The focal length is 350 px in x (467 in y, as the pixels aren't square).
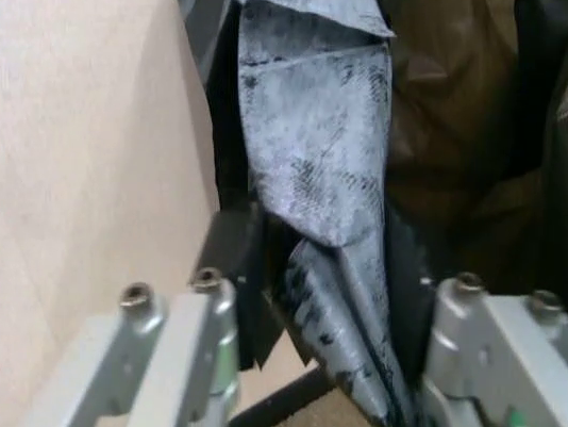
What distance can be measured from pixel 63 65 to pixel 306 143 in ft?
0.681

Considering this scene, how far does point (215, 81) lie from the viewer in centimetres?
21.2

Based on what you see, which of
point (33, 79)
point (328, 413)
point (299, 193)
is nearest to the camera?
point (299, 193)

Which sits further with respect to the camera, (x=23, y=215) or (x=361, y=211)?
(x=23, y=215)

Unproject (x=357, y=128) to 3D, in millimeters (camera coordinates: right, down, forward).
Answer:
(24, -21, 113)

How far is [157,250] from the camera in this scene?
1.039ft

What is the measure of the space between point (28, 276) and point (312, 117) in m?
0.271

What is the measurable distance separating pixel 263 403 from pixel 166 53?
0.359m

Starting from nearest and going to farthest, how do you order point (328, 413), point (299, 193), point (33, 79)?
point (299, 193) < point (33, 79) < point (328, 413)

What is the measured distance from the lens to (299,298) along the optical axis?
0.111 metres

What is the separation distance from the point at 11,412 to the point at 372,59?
373 millimetres

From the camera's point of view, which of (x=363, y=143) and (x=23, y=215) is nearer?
(x=363, y=143)

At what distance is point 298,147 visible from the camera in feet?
0.364

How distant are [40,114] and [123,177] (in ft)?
0.208

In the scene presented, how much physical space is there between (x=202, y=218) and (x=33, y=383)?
18.3 cm

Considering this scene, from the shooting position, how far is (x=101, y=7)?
23.2 cm

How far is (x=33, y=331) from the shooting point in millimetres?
291

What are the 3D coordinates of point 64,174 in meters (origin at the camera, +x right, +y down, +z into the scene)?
(-0.163, -0.022, 0.258)

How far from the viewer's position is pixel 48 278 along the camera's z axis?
0.920 ft

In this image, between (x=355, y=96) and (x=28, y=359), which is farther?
(x=28, y=359)

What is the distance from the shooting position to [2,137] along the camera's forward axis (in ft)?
0.765

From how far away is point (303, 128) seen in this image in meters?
0.112

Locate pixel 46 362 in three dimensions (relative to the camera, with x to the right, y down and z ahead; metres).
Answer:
(-0.209, 0.098, 0.306)
